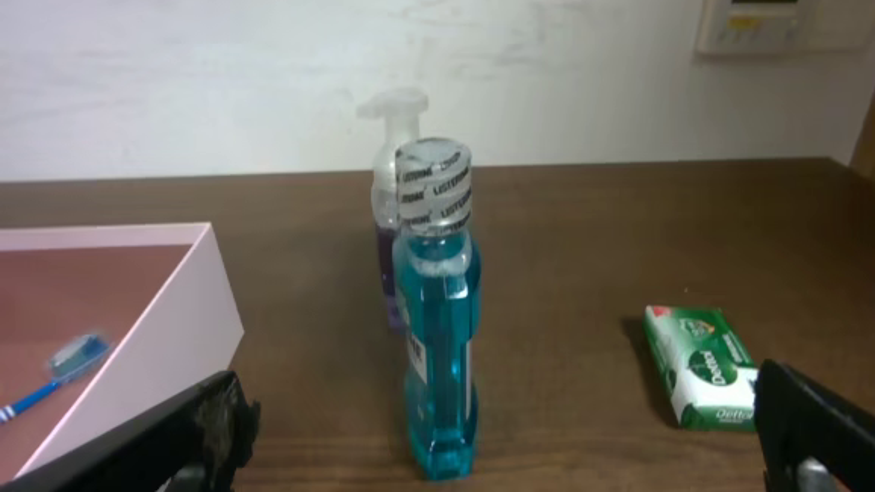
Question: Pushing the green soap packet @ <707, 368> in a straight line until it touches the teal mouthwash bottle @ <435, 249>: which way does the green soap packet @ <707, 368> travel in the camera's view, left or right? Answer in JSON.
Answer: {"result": "left"}

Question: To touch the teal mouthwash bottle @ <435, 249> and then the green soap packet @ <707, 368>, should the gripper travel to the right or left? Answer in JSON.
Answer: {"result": "right"}

